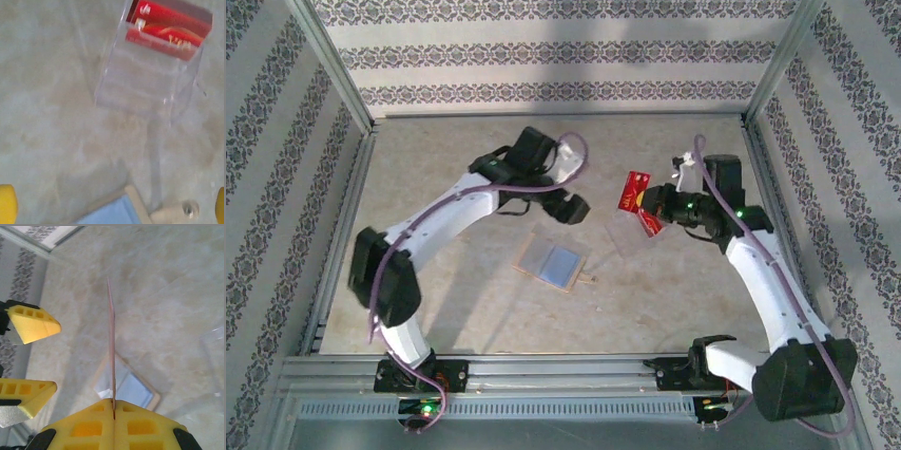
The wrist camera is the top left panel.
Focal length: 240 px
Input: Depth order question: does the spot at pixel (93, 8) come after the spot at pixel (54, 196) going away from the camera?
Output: yes
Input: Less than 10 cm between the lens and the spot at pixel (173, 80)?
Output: no
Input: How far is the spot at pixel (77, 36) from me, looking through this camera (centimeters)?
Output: That's 31.1 cm.
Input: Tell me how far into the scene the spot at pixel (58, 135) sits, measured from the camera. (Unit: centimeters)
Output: The spot at pixel (58, 135) sits about 27.7 cm away.
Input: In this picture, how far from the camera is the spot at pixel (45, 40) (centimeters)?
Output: The depth is 30.1 cm.
